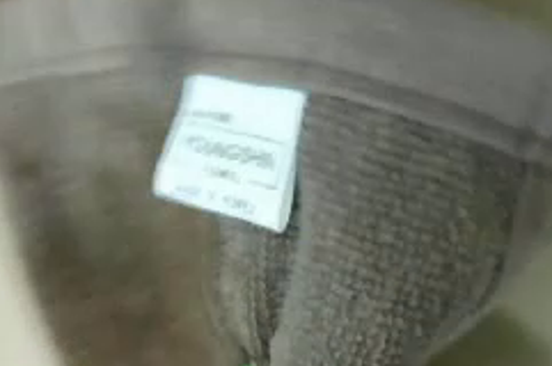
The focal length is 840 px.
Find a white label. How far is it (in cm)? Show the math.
Location: (237, 154)
Endpoints: (217, 213), (256, 86)
Apparent size = √((256 − 217)² + (213 − 86)²) = 133 px
Real size ≈ 2.2 cm
Depth = focal length × real size ÷ apparent size = 840 × 2.2 ÷ 133 = 13.9 cm
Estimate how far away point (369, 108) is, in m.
0.126
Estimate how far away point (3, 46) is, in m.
0.181
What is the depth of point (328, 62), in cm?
12.8
